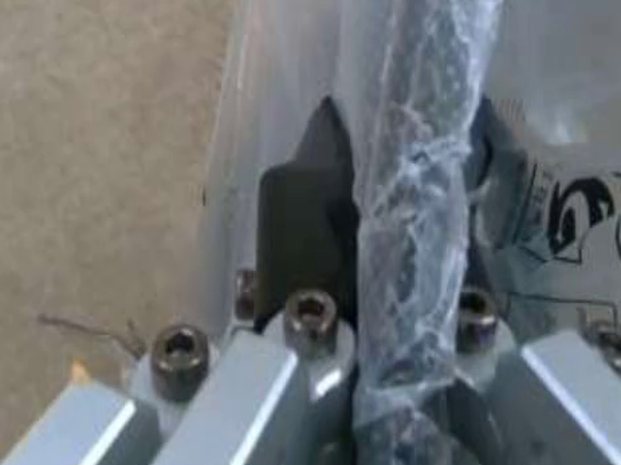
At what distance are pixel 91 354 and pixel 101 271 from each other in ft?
0.125

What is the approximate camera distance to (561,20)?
9.37 inches

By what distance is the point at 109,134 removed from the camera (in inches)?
16.55

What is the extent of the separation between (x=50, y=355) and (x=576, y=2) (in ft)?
1.049

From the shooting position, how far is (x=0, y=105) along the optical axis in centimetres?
40.5

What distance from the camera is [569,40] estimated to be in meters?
0.247

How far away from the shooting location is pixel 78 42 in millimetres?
423

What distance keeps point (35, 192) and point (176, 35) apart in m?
0.120

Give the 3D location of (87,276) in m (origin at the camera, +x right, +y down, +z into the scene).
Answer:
(-0.137, 0.020, 0.406)

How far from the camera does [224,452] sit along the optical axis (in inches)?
3.09

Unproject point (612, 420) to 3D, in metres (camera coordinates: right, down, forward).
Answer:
(0.037, 0.017, 0.083)

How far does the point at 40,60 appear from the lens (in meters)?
0.415

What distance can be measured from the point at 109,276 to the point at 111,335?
0.027 meters

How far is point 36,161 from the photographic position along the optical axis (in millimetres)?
406

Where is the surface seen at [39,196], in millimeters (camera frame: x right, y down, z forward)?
(-168, -17, 404)

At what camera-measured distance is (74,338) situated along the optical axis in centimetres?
40.0
